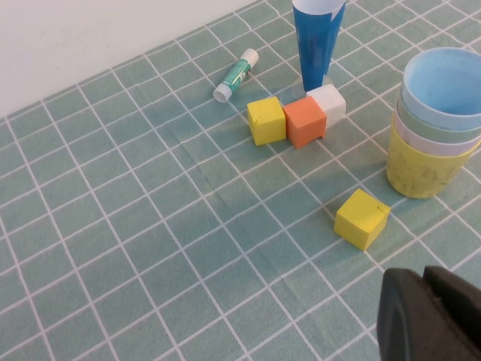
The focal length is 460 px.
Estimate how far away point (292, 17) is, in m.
0.64
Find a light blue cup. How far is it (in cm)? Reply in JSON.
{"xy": [441, 82], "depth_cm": 40.1}
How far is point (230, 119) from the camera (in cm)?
54.4
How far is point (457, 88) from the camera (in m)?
0.40
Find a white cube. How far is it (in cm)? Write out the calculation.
Position in the image: (326, 95)
Endpoints: (319, 87), (340, 120)
Size in pixels = sqrt((340 - 319)^2 + (120 - 87)^2) = 39 px
Real size: about 4.5 cm
Depth = focal length * real size / size in pixels = 460 * 4.5 / 39 = 53.1 cm
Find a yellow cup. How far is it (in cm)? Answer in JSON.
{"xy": [418, 174], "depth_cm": 41.5}
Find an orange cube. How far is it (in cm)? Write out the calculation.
Position in the image: (306, 119)
Endpoints: (295, 101), (313, 139)
Size in pixels = sqrt((313 - 295)^2 + (139 - 101)^2) = 42 px
Real size: about 4.6 cm
Depth = focal length * real size / size in pixels = 460 * 4.6 / 42 = 50.4 cm
